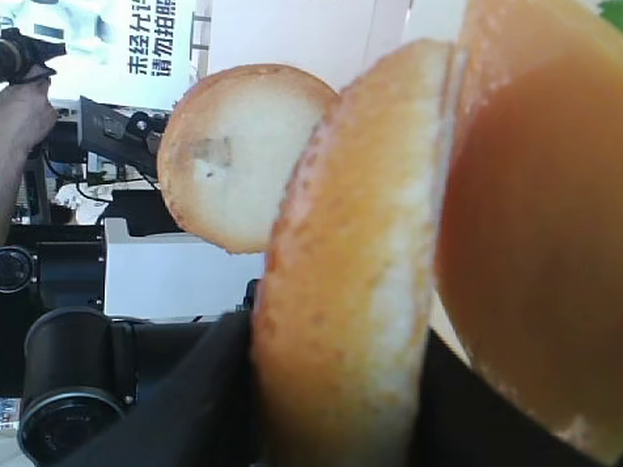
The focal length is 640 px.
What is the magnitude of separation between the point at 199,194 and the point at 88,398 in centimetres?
17.1

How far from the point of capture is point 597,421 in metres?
0.12

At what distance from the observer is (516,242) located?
13.3 cm

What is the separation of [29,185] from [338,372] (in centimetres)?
158.8

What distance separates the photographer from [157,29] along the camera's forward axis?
2.76 m

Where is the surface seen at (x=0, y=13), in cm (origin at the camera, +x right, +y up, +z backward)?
(-122.9, 87.1, -255.6)

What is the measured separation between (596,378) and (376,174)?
6.0 cm

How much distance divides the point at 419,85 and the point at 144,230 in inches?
36.28

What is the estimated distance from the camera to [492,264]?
0.464 feet

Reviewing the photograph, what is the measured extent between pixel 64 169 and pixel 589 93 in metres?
1.59

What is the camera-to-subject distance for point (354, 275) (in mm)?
85

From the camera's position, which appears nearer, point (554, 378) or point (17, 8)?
point (554, 378)

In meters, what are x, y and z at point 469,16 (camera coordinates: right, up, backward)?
(0.035, 0.049, -0.142)

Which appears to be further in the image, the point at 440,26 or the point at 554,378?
the point at 440,26

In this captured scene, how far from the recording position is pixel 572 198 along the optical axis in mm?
115

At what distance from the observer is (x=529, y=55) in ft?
0.41

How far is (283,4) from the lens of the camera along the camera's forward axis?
0.45m

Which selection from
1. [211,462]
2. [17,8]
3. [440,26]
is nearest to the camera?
[211,462]

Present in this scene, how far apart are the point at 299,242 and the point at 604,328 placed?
0.191 ft

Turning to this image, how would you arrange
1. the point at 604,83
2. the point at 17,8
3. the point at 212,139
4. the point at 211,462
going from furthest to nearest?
1. the point at 17,8
2. the point at 212,139
3. the point at 604,83
4. the point at 211,462

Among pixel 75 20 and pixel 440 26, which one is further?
pixel 75 20

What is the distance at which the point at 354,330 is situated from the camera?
0.278ft

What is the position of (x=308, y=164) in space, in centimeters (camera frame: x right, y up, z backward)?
(-0.1, 1.1, -10.0)
